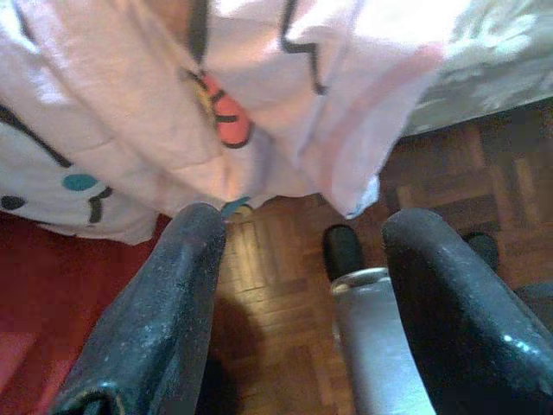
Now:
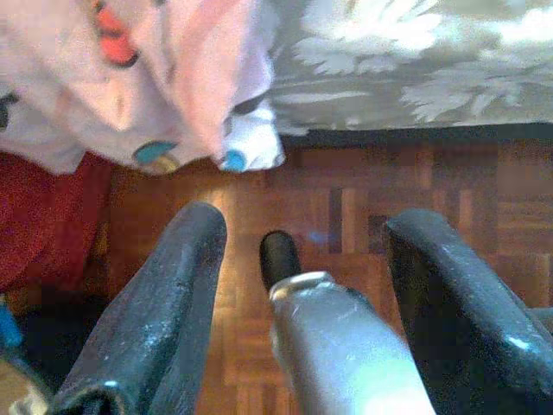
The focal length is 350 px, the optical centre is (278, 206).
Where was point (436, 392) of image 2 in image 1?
on the gripper
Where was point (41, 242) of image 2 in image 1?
hidden
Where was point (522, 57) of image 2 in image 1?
out of view
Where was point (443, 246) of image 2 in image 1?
on the gripper
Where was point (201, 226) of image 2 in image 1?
on the gripper
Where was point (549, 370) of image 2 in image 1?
on the gripper
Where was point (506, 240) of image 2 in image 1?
out of view
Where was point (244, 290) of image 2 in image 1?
[323, 306]
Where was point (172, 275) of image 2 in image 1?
on the gripper
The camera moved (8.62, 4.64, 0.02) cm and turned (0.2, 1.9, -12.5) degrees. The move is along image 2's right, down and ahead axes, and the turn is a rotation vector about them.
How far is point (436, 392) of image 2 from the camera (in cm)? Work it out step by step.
Match in image 1: it moves with the camera, so can't triangulate
Estimated depth: about 7.4 cm
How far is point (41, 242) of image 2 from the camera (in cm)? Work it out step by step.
Match in image 1: hidden, so can't triangulate
Estimated depth: about 48.3 cm
